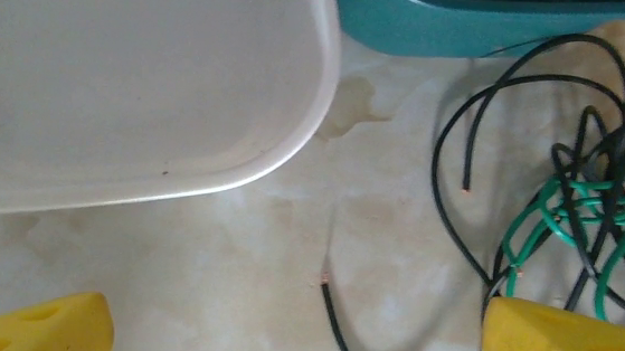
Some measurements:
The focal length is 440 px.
Direction check: does moving the white tray @ (140,36) to the teal bin @ (465,3) mean going left or right in the image?
right
do the fingertips overshoot the teal bin @ (465,3) when the gripper goes 140 mm forward? Reply YES or NO.
YES.
